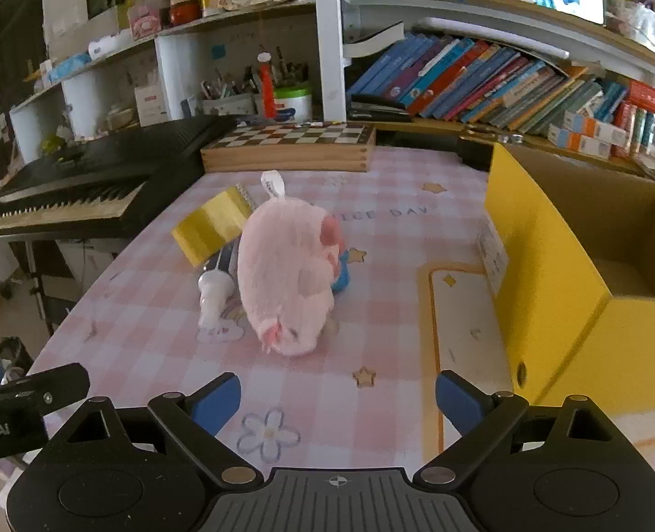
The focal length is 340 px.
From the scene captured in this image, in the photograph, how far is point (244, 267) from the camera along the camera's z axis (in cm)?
23.5

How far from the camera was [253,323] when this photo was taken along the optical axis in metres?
0.234

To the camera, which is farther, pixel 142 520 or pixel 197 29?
pixel 197 29

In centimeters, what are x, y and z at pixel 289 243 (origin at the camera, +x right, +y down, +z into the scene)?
(-2.4, -1.4, 21.6)

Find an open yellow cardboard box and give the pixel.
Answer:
(602,276)

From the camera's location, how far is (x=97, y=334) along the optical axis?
278mm

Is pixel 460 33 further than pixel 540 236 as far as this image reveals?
Yes

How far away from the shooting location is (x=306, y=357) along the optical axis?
24.8 centimetres

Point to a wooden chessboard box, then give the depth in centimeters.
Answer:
(288,148), 52.4 centimeters

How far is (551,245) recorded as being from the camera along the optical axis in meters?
0.174

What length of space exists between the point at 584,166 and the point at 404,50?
0.479m

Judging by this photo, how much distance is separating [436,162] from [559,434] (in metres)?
0.563

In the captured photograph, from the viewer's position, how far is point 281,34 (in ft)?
2.512

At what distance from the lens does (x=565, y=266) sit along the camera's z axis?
155mm

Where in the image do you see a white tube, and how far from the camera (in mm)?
(215, 289), 281 mm

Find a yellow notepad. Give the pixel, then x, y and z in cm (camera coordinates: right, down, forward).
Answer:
(211, 228), at (-10.6, -3.6, 29.9)

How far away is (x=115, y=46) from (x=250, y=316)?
92.3 cm

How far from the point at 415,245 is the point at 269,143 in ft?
1.045

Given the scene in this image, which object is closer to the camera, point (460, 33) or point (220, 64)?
point (460, 33)

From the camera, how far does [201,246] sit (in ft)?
0.995

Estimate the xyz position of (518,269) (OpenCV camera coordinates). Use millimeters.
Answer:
(141, 0, 226)
